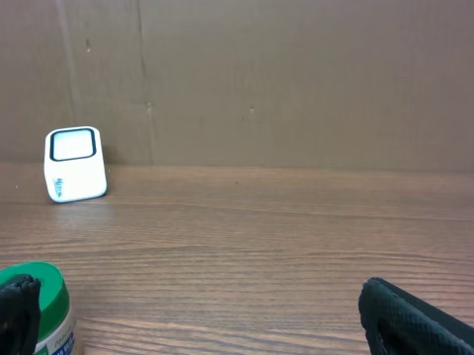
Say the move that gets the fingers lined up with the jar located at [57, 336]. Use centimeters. left by 10.9 and down by 13.0
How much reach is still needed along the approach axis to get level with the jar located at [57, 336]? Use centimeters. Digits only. 8.8
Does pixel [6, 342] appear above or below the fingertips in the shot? below
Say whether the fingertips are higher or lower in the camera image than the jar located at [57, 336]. higher
